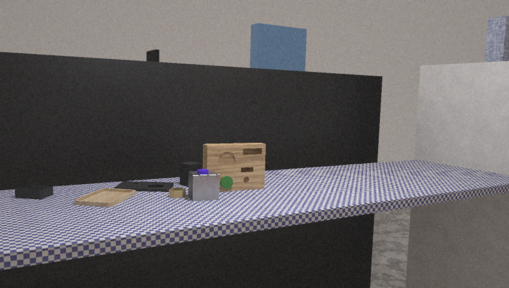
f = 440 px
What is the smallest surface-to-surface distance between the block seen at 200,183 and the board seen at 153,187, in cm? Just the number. 7.5
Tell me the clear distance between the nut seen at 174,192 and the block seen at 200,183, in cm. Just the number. 0.7
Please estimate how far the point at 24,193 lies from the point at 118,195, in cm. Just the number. 22.5
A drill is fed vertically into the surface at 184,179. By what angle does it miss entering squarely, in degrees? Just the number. 90
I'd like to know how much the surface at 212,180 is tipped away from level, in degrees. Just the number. 90
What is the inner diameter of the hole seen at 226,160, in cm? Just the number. 5.0
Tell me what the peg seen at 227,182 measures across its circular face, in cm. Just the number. 3.6
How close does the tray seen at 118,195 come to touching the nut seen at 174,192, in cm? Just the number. 9.3
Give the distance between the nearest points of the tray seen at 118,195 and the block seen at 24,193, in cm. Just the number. 9.9
